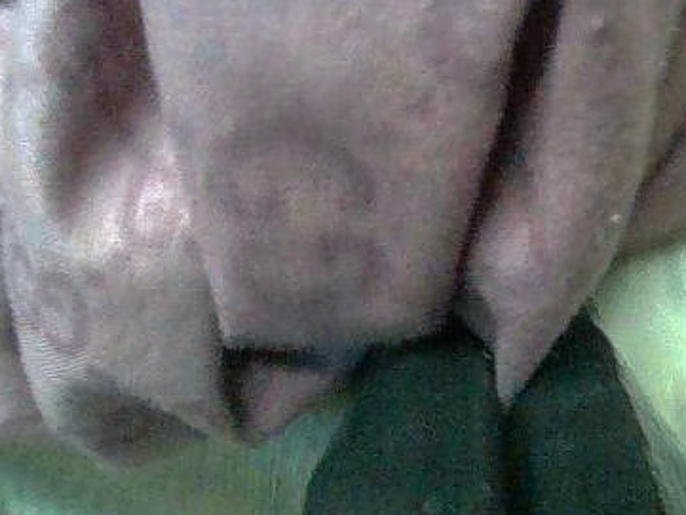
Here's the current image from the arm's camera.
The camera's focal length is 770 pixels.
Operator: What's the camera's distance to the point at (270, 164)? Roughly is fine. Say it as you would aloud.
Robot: Six centimetres
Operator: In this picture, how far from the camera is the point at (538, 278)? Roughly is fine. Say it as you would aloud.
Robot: Six centimetres
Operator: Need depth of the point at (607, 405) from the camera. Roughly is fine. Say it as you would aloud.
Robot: Six centimetres
